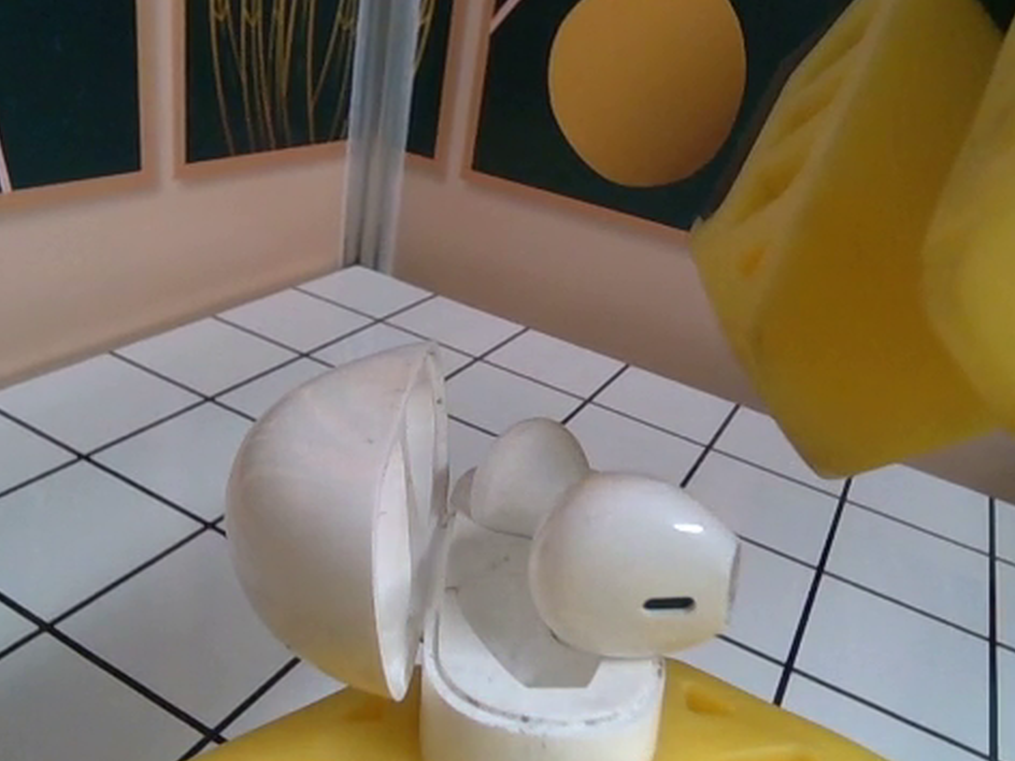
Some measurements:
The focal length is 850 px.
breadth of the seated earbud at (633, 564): 15 mm
